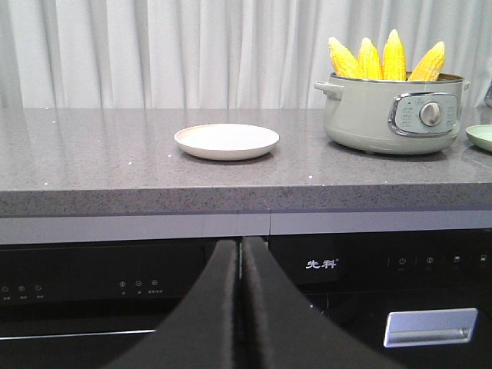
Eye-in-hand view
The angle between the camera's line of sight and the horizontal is 22°.
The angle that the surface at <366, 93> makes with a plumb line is 5°.
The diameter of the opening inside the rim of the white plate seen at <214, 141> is 187 millimetres.
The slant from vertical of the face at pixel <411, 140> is 14°.
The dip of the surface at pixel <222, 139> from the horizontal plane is 7°.
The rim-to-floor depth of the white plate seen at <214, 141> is 22 millimetres.
